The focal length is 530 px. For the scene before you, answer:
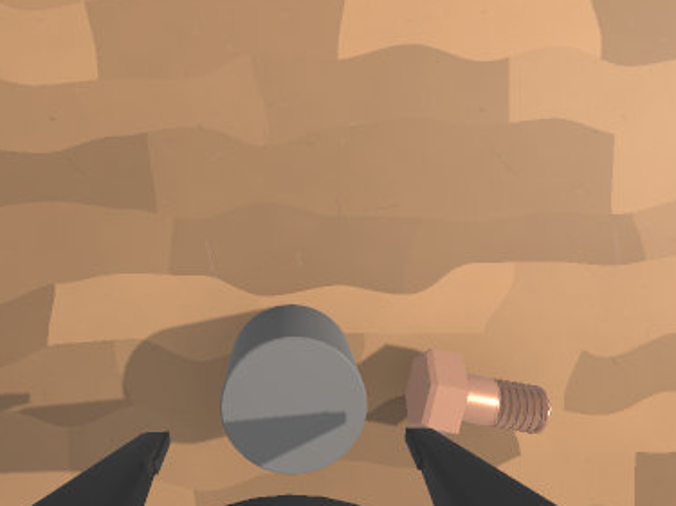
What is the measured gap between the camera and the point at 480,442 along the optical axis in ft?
0.811

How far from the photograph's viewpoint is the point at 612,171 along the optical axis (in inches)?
9.15

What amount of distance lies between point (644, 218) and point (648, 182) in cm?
1.5

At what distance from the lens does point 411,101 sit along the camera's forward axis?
21.8 cm

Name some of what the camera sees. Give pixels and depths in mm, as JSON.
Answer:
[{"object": "bolt", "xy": [469, 398], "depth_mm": 216}, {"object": "cylinder", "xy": [292, 391], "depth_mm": 187}]

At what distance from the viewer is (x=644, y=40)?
22.4 centimetres

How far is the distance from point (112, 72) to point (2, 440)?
16.6 centimetres

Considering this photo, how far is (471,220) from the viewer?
9.02 inches

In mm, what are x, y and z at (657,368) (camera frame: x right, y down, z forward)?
(140, 51, 250)

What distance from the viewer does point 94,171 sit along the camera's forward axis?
8.20 inches

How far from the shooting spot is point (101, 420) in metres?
0.226

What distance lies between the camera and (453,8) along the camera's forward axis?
0.214 metres

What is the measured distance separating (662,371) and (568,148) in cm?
11.0

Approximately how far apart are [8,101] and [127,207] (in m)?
0.062

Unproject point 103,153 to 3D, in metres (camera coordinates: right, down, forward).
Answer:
(-0.095, -0.040, 0.208)
